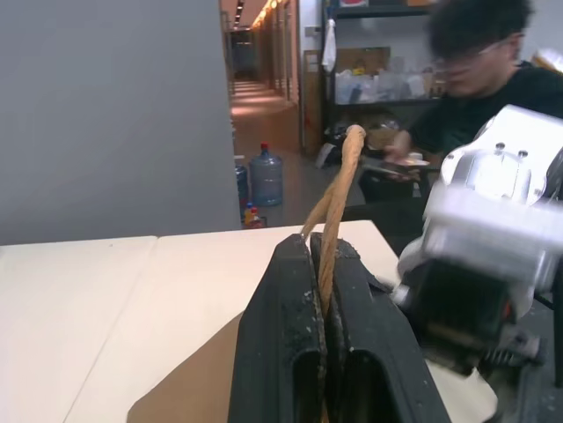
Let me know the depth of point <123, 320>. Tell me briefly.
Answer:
42.9 centimetres from the camera.
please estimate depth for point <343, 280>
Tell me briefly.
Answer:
Roughly 6.9 centimetres.
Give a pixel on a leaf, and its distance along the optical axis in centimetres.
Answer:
The camera can't see the leaf from here.
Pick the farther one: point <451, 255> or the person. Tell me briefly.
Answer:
That would be the person.
